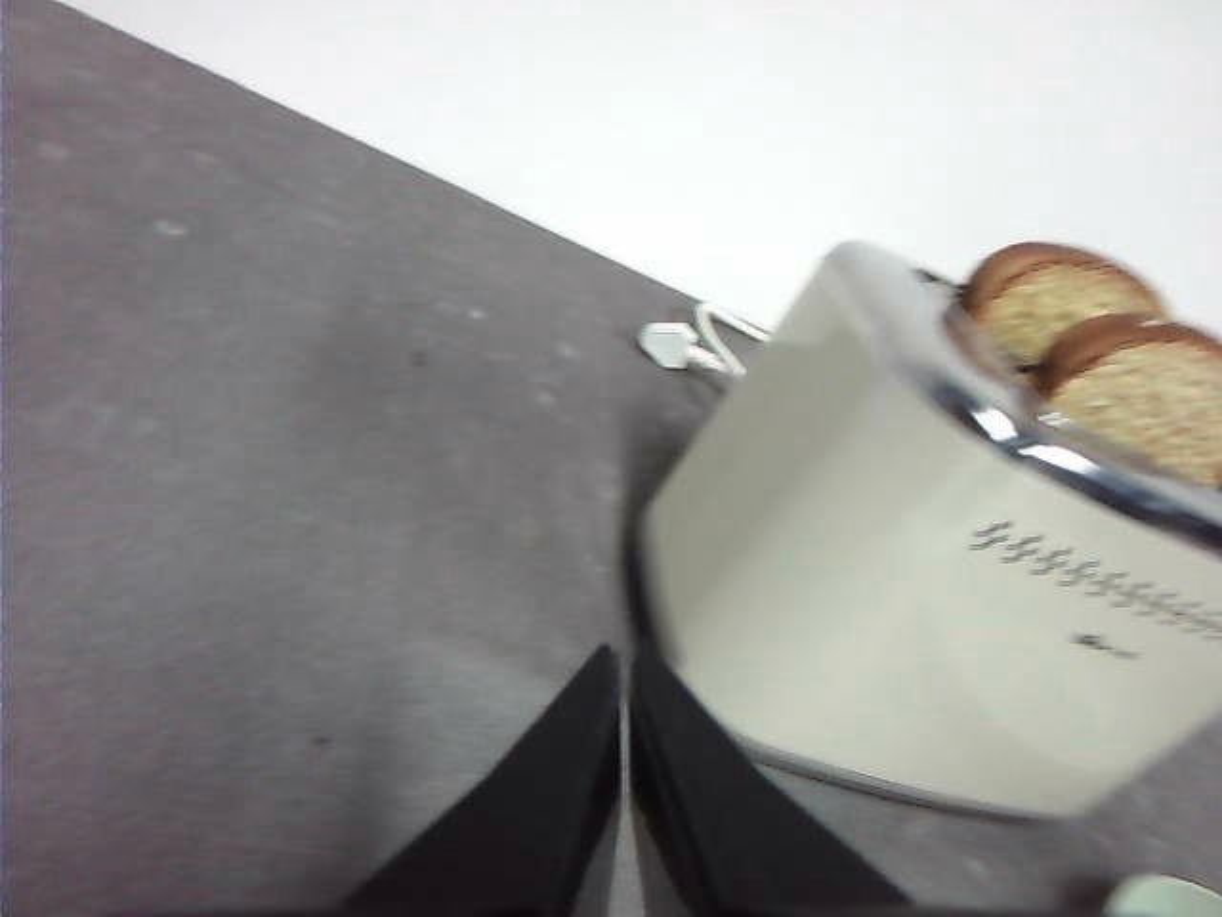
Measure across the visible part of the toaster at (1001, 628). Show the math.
Actual size ≈ 24.8 cm
Edges: (711, 418), (1169, 749)
Size in the image = sqrt((1169 - 711)^2 + (749 - 418)^2) = 565 px
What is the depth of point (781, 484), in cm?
32.7
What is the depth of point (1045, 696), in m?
0.342
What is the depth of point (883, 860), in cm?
36.5
